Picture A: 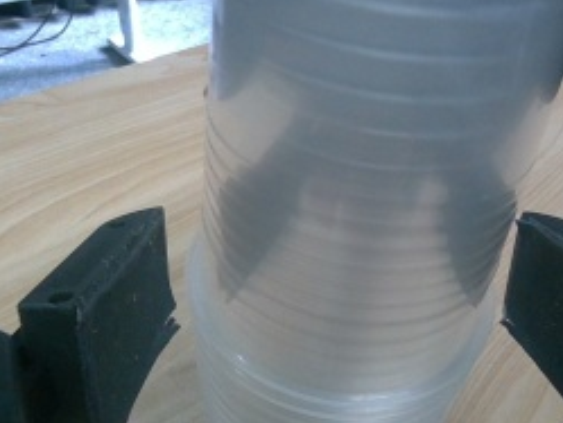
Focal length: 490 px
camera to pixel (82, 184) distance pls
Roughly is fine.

0.28m.

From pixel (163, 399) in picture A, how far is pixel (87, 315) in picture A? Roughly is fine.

0.13m.

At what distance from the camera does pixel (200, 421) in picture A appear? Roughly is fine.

0.18m.

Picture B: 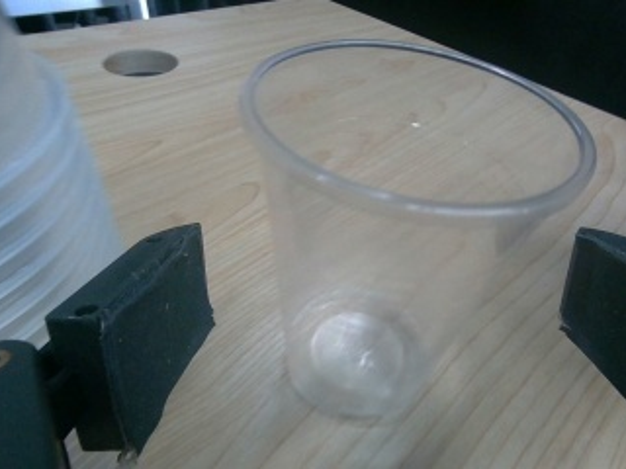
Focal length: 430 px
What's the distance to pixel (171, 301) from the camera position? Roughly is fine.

0.08m.

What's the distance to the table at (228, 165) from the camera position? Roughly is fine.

0.23m.

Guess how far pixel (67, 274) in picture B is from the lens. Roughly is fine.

0.17m.

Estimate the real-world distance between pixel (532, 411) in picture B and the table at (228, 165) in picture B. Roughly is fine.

0.18m.

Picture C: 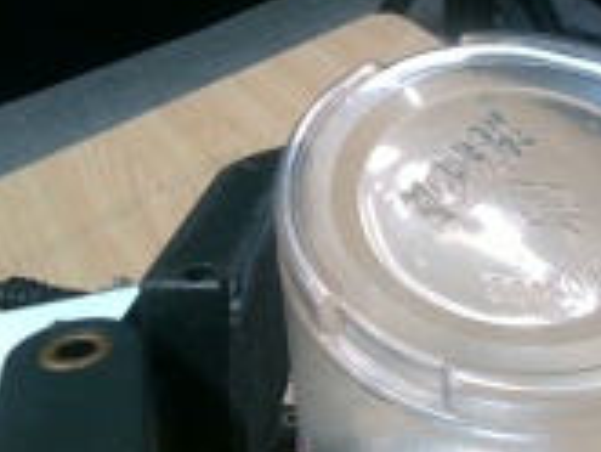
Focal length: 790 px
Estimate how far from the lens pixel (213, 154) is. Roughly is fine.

0.53m.

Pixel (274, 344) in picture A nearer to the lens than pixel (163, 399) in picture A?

Yes.

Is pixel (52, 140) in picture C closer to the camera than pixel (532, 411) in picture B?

No.

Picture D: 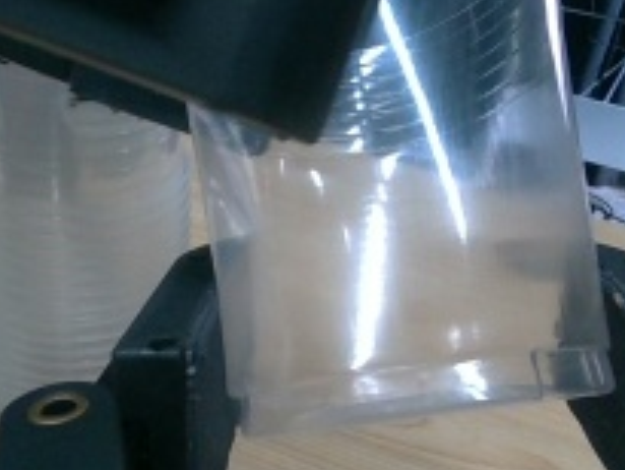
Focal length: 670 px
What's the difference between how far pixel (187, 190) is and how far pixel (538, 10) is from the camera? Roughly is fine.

0.13m.

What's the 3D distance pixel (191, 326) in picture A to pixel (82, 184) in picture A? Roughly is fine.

0.12m.

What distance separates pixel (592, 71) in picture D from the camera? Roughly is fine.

1.88m.

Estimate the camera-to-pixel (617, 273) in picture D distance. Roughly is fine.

0.09m.

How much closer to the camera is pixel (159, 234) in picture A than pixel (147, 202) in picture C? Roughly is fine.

0.42m.

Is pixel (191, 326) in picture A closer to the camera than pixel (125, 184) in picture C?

Yes.

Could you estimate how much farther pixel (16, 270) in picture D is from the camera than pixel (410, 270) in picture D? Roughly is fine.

0.11m.

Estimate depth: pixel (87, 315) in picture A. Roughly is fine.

0.07m.

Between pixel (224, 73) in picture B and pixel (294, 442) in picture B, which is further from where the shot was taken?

Pixel (224, 73) in picture B.

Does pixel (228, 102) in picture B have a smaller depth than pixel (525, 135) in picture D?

No.

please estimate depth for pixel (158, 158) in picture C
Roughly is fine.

0.54m.

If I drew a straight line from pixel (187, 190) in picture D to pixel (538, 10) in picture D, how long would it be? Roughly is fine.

0.14m.

